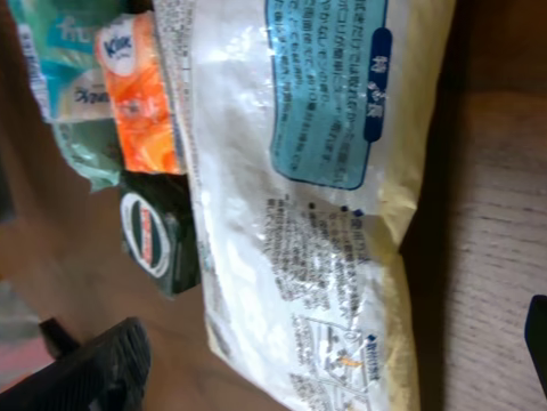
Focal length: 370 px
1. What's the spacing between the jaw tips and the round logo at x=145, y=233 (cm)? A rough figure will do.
Something like 18 cm.
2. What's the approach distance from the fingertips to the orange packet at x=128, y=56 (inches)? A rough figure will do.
Approximately 4 in.
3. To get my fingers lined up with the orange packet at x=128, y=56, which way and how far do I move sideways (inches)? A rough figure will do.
Approximately 4 in to the left.
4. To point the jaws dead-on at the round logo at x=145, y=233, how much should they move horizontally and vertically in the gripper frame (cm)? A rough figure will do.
You'd move 11 cm to the left and 4 cm down.
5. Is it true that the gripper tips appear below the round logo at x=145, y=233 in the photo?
Yes.
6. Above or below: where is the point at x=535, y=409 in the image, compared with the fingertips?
The point at x=535, y=409 appears below the fingertips in the image.
